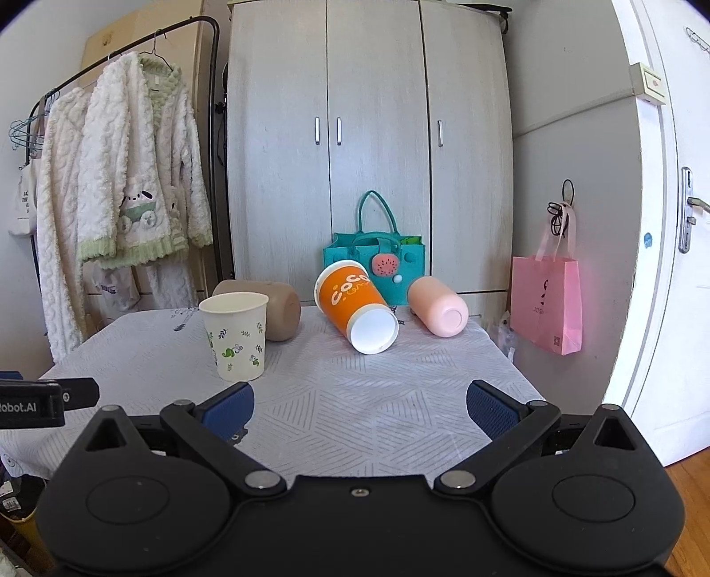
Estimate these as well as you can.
Input: what is distance of the grey wardrobe @ 368,147 to the camera
I need it in cm. Format: JSON
Output: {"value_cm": 102}
Input: How much more distant than the orange cup @ 357,309 is the pink bag @ 546,302? I need it in cm. Format: JSON
Output: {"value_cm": 49}
Input: farther from camera: the brown cup @ 278,309 or the teal bag @ 375,262? Format: JSON
Output: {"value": "teal bag"}
Input: Could you tell me how far apart the grey wardrobe @ 368,147 and the orange cup @ 357,309 really are? I need it in cm. Format: JSON
Output: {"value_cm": 85}
Input: Say the depth of the pink cup @ 439,311. I need it in cm. Format: JSON
Output: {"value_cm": 40}
Input: Camera distance of the point at 599,326? I need it in cm. Format: JSON
Output: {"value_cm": 70}
